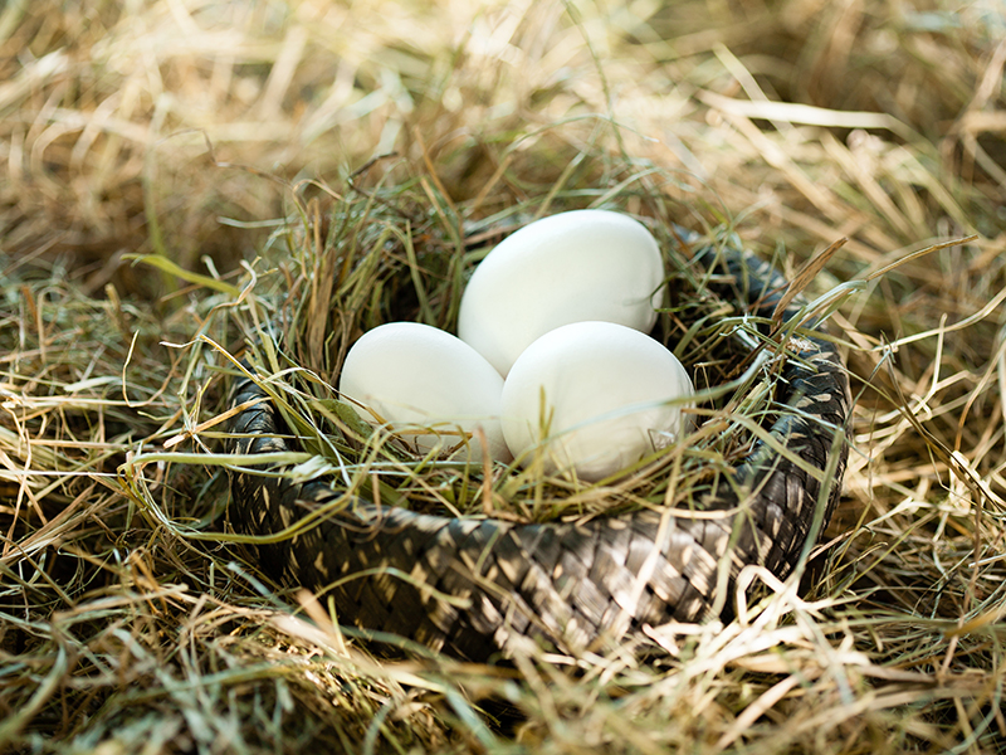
- the dark woven basket at pixel (561, 558) span: 131mm
- distance between the nest at pixel (536, 521) and the dark woven basket at pixel (561, 558): 20mm
- the egg at pixel (561, 281) span: 62mm
